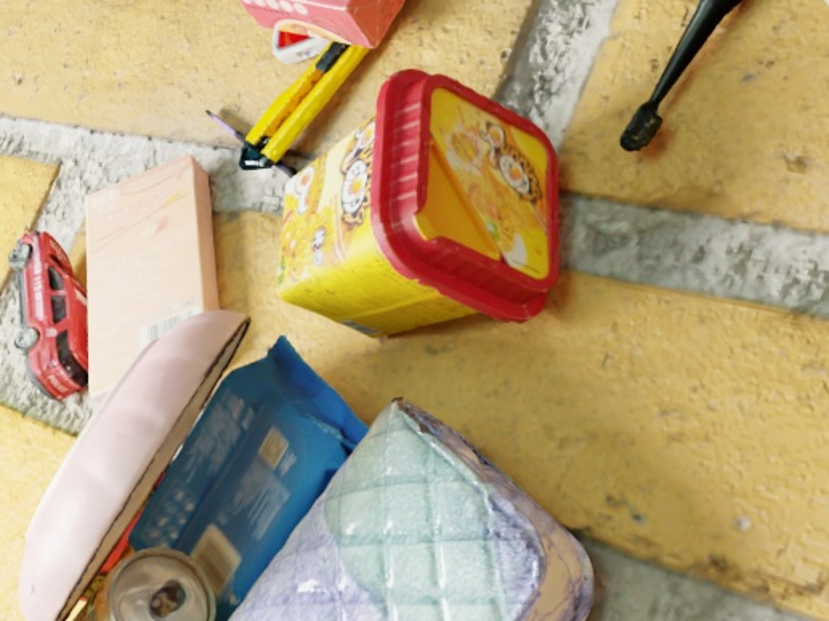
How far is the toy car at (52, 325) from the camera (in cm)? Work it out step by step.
Opposite edges: (44, 232), (57, 399)
Real span ≈ 11.2 cm
Span in the image = √((57 - 44)² + (399 - 232)²) = 168 px
Focal length ≈ 1470 px
Distance = focal length × real span / span in the image = 1470 × 11.2 / 168 = 98.0 cm
